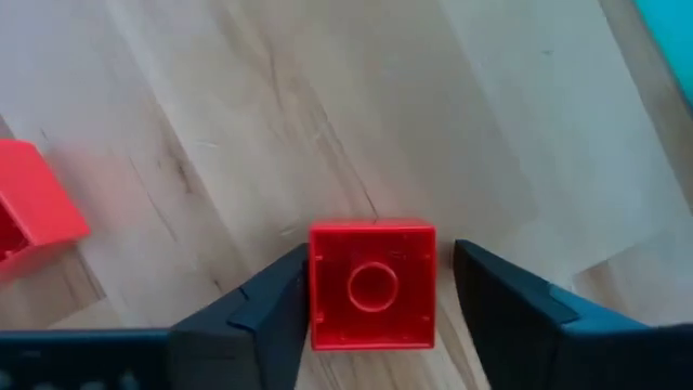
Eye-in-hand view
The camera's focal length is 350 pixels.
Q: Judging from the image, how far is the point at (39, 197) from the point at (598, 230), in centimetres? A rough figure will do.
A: 17 centimeters
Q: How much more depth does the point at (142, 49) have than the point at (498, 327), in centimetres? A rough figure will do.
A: 3 centimeters
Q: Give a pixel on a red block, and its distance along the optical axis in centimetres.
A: (373, 284), 9 centimeters
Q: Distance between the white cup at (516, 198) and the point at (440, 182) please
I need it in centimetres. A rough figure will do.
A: I can't spot any white cup.
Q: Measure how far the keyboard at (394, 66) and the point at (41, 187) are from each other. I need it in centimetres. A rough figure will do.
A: No keyboard in view, so I can't say.
